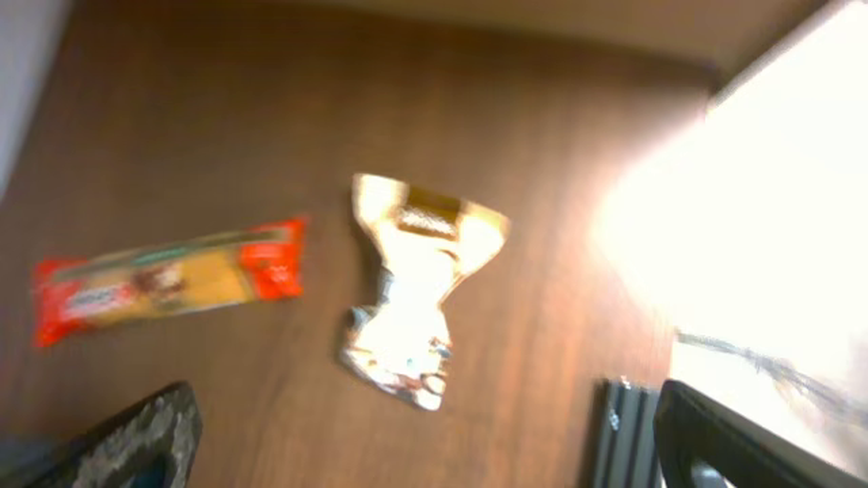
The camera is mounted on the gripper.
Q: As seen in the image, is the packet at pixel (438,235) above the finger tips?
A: Yes
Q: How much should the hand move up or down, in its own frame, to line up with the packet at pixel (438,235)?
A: Down: 10.5 centimeters
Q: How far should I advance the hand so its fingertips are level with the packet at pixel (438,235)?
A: About 33.3 centimeters
